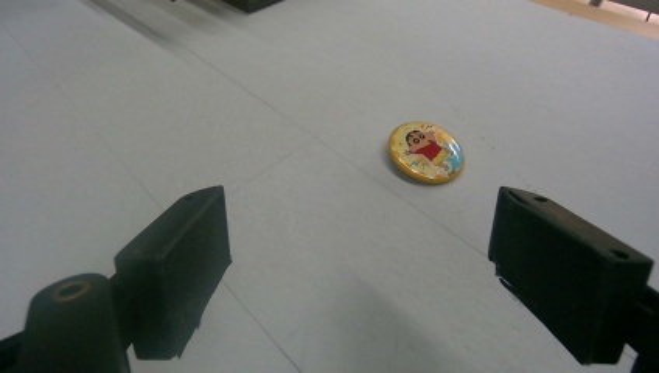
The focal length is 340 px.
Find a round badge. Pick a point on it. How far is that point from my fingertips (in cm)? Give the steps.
Where the fingertips would meet: pixel (355, 205), depth ≈ 11.2 cm
Round badge: pixel (425, 149), depth ≈ 19.1 cm
Forward = object depth − fingertip depth = 19.1 − 11.2 = 7.9 cm
Right of the fingertips ≈ 4.6 cm
Down from the fingertips ≈ -2.7 cm
Distance = √(forward² + right² + down²) = √(7.9² + 4.6² + (-2.7)²) = 9.5 cm
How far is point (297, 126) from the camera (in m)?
0.214
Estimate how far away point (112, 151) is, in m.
0.196
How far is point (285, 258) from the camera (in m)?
0.156
